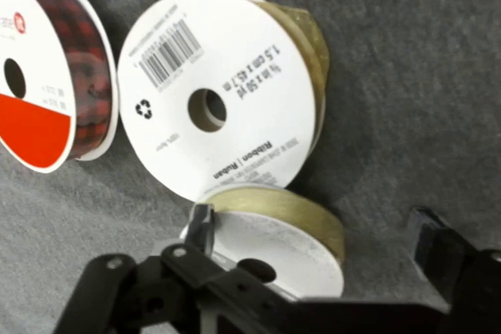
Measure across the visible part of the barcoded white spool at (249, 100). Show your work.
True span ≈ 9.4 cm
Opposite edges: (120, 100), (324, 100)
Apparent span = 324 - 120 = 204 px
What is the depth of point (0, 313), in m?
0.345
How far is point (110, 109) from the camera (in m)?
0.175
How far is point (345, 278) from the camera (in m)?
0.186
